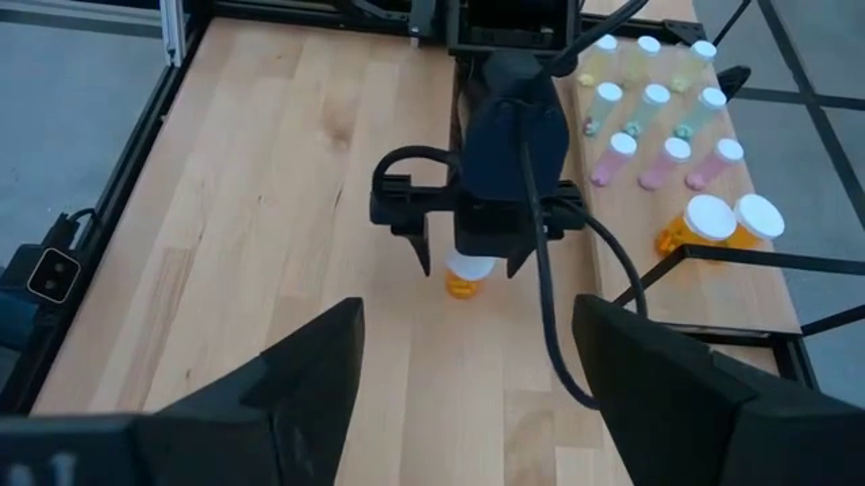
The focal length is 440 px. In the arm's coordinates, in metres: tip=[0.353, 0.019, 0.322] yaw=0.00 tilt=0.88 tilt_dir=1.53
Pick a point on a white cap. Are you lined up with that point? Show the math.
White cap: at (758, 215)
Going straight down, the gripper lands at: (422, 441)
Gap right in the picture ≈ 0.303 m
Gap up in the picture ≈ 0.183 m
Picture right, in the arm's axes = (cos(yaw), sin(yaw)) = (cos(0.00), sin(0.00)) = (1.000, 0.000)
Picture up, in the arm's axes = (-sin(yaw), cos(yaw)) = (0.000, 1.000)
Move = gap right × picture right + gap up × picture up = 0.303 × (1.000, 0.000) + 0.183 × (0.000, 1.000) = (0.303, 0.183) m
Goal = tip + move = (0.353, 0.019) + (0.303, 0.183) = (0.656, 0.202) m
Distance to move = √(0.303² + 0.183²) = 0.354 m
Lined up (within 0.02 m)? 0.354 ≥ 0.02, so no
